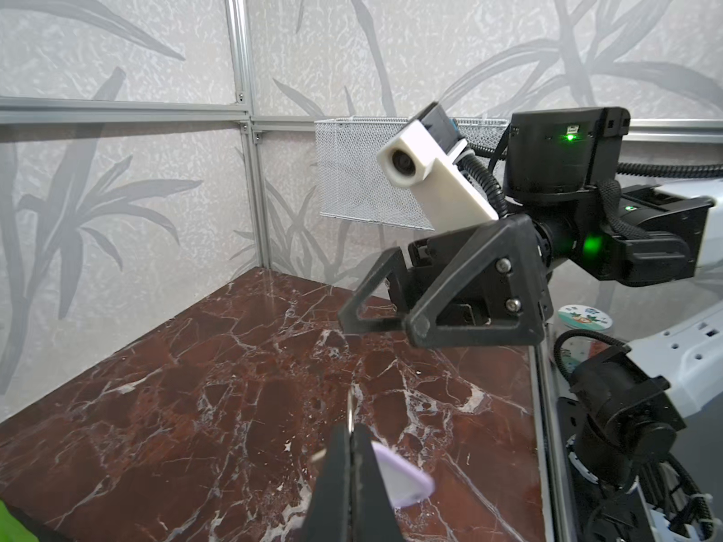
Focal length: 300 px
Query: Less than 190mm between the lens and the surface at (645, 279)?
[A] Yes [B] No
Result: B
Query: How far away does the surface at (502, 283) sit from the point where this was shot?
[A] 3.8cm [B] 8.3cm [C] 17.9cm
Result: C
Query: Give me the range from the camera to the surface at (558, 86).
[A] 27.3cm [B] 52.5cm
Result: B
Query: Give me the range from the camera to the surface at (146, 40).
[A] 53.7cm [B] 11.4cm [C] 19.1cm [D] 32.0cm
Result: A
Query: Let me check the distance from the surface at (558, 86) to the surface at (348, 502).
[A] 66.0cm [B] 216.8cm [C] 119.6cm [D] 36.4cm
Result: A
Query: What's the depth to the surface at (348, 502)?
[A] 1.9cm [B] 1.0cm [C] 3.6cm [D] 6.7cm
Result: D
